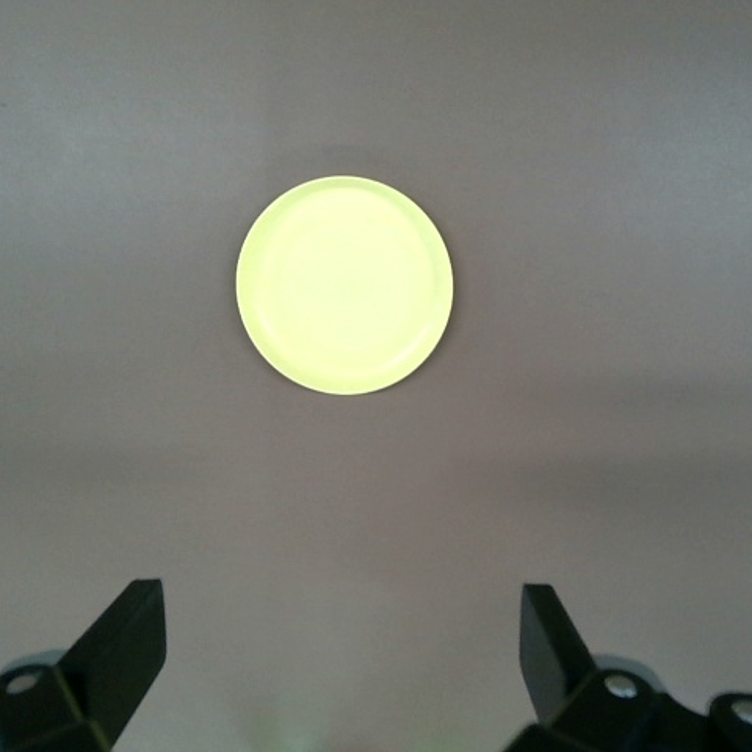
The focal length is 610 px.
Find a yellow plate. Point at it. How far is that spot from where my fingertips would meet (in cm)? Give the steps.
Where the fingertips would meet: pixel (349, 599), depth ≈ 16.4 cm
Yellow plate: pixel (345, 289), depth ≈ 52.4 cm
Forward = object depth - fingertip depth = 52.4 - 16.4 = 36.0 cm
Right of the fingertips ≈ -2.7 cm
Down from the fingertips ≈ -13.7 cm
Straight-line distance = √(forward² + right² + down²) = √(36.0² + (-2.7)² + (-13.7)²) = 38.6 cm
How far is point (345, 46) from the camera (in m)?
0.487
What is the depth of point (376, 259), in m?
0.517
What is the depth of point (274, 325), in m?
0.531
